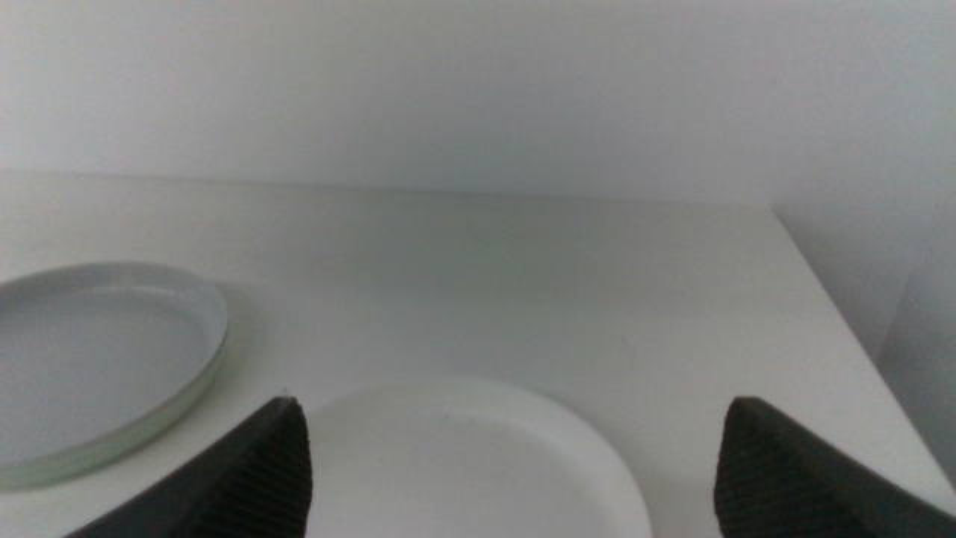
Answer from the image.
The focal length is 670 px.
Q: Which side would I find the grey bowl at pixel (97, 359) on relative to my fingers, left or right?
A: left
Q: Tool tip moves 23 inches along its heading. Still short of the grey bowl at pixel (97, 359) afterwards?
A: Nope
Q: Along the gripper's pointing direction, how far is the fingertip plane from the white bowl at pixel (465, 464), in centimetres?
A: 18.2
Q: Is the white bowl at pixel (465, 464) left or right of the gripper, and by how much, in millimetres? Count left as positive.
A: 12
